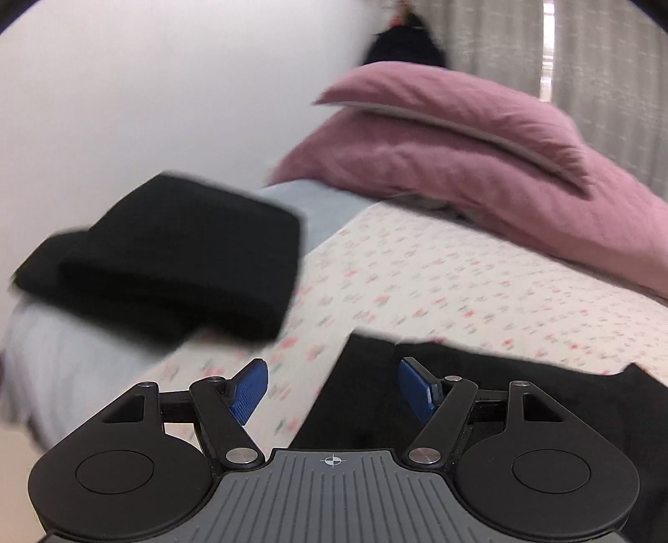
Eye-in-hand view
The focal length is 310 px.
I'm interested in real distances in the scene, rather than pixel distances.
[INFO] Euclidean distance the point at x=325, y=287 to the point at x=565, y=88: 2.453 m.
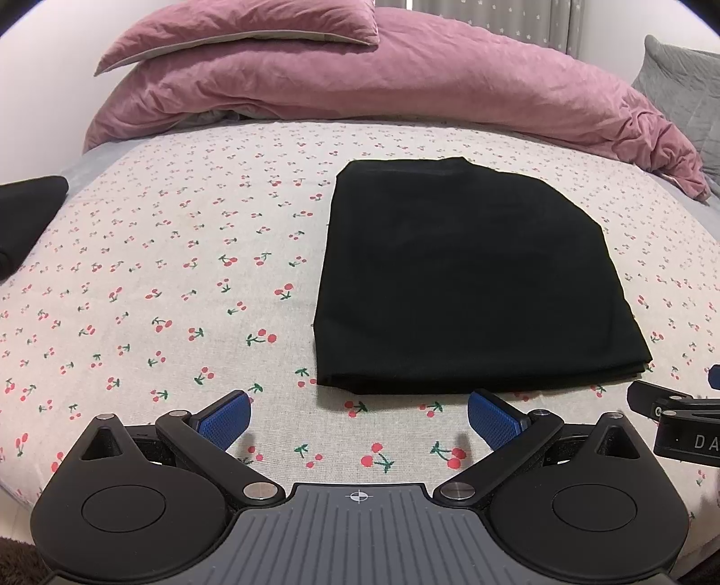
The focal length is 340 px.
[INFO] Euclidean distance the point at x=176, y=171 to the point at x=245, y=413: 0.428 m.
